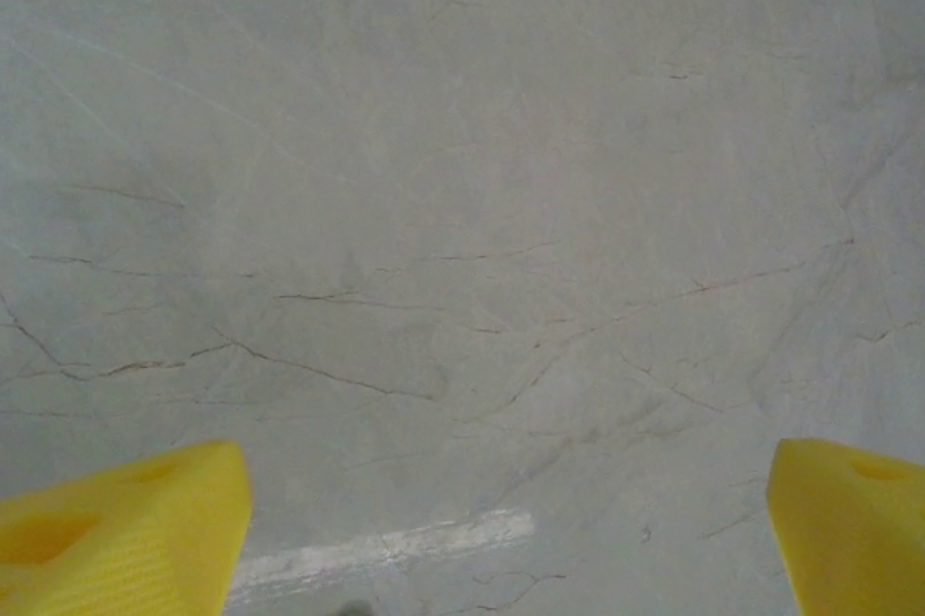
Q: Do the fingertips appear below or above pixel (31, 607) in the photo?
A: above
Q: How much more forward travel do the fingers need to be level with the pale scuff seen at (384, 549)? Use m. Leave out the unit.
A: 0.055
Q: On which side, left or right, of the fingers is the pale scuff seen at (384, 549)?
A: left
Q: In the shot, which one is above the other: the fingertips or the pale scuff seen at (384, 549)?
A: the fingertips
